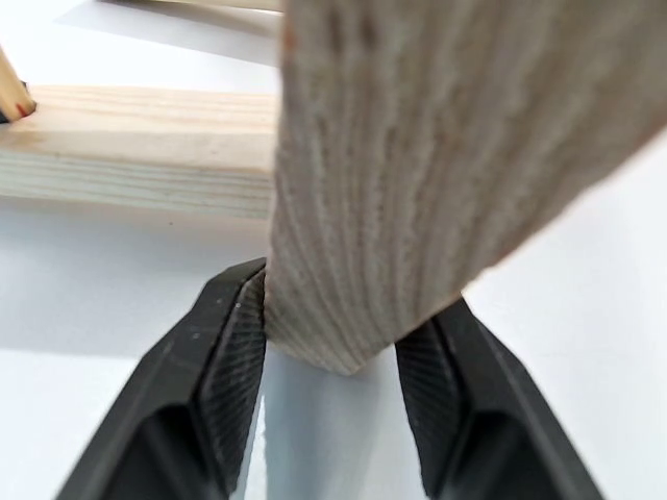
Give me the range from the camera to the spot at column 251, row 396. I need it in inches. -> 2.7 in
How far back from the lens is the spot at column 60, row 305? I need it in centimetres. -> 10.0 cm
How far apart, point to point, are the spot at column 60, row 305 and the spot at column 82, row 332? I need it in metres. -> 0.013 m
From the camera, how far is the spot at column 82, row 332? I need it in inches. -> 3.8 in
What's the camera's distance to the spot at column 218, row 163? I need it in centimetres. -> 8.5 cm
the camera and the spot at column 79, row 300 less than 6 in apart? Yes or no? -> yes
